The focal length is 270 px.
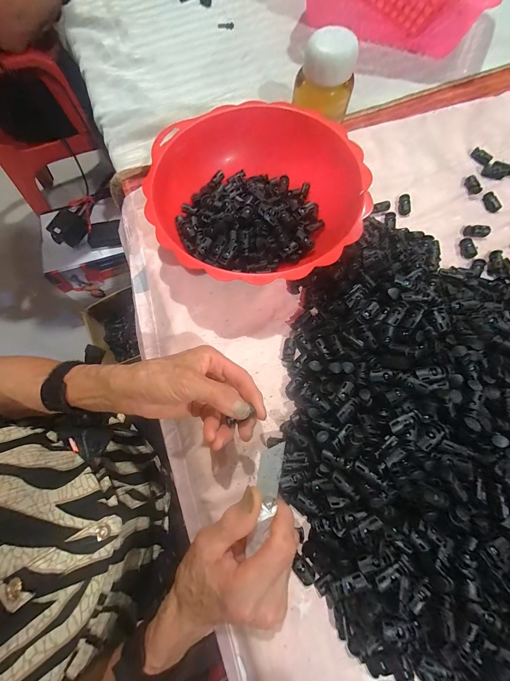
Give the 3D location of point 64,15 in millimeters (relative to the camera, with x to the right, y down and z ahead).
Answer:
(-370, -625, 510)

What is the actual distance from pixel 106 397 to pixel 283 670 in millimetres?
279

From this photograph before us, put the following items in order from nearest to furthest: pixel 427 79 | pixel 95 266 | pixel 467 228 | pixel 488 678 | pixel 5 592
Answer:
pixel 5 592 < pixel 488 678 < pixel 467 228 < pixel 427 79 < pixel 95 266

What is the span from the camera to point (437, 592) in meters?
0.222

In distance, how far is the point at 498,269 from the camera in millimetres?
349

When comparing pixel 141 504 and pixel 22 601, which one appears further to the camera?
pixel 141 504

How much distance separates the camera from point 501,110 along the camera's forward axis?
0.431 meters

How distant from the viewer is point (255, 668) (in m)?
0.234

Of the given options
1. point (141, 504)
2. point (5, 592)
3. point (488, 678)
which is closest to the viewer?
point (5, 592)

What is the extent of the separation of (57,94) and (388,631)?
3.157 ft

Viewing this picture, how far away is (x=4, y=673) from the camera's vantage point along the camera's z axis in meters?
0.165

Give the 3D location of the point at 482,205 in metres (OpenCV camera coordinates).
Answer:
(0.301, -0.179, 0.383)

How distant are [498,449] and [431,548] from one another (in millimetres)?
97

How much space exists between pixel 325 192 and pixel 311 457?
31.5cm

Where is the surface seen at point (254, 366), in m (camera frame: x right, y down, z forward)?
(-0.002, 0.030, 0.311)

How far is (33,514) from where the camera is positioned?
0.218m

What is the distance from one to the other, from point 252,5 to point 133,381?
0.728 metres

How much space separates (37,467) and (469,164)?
63.1 centimetres

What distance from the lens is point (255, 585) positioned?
0.611 feet

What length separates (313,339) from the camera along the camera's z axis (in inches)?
12.22

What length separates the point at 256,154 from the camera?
364 millimetres

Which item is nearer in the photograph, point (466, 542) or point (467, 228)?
point (466, 542)
